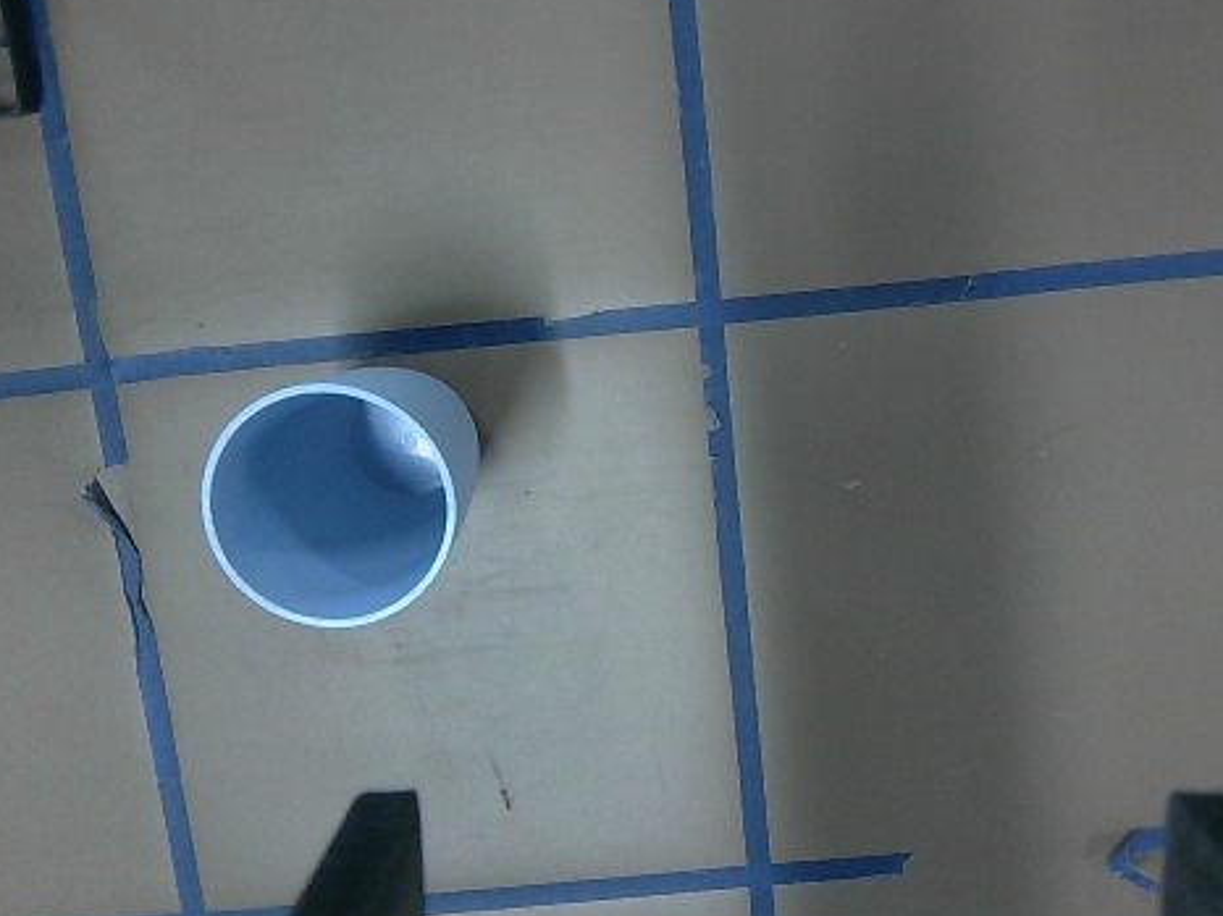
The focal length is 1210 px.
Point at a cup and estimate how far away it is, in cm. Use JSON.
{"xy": [334, 497], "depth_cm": 46.1}
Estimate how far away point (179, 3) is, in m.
0.452
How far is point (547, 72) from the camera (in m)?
0.456
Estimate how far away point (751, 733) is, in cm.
50.3
